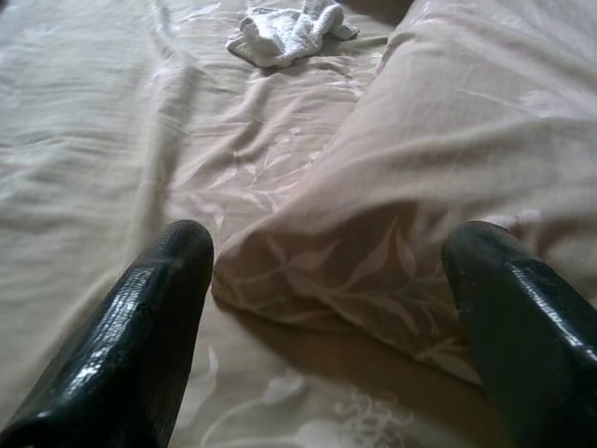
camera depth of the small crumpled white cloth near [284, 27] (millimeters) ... 515
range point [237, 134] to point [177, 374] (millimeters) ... 348
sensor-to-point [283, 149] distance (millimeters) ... 386
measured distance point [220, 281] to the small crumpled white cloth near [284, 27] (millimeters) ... 406
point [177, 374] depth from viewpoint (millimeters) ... 75
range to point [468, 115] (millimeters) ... 253
